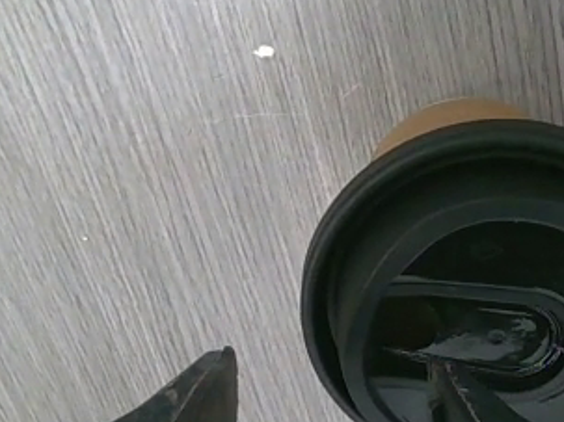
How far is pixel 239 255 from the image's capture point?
26.9 cm

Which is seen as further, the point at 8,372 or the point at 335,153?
the point at 8,372

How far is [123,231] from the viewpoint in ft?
0.89

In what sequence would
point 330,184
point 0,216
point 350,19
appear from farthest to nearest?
point 0,216 > point 330,184 > point 350,19

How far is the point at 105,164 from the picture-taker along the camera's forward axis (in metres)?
0.26

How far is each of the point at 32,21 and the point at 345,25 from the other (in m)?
0.10

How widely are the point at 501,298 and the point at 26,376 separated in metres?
0.22

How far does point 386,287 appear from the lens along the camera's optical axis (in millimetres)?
147

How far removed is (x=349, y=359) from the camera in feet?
0.51

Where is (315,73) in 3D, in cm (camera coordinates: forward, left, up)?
(24.1, -1.1, 4.4)

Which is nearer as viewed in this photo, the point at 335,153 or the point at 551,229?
the point at 551,229

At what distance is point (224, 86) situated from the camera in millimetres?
247

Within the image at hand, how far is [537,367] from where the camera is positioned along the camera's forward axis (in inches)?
5.97

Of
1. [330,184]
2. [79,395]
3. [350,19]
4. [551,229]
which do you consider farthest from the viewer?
[79,395]

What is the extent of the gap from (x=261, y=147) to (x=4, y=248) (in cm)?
10.7

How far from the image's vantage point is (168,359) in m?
0.29

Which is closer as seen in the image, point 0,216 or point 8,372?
point 0,216

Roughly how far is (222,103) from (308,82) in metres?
0.03

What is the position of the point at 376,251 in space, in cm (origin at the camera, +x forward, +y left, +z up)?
(14.9, -2.0, -0.9)

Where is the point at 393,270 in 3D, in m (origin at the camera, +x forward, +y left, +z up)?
(0.146, -0.023, -0.012)

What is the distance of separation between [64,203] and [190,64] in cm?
7.1

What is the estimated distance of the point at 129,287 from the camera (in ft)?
0.92
